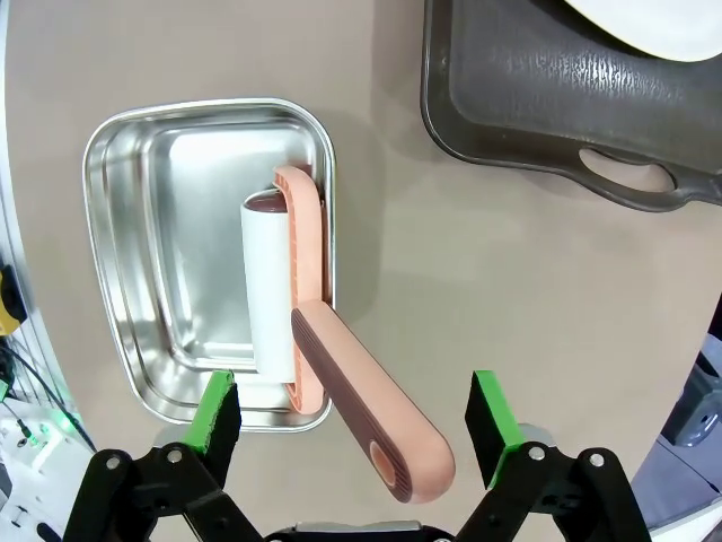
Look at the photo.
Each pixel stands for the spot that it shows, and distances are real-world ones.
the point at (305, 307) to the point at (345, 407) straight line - 59mm
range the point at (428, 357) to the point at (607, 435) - 222mm
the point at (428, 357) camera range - 281mm
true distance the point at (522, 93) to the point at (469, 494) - 345mm
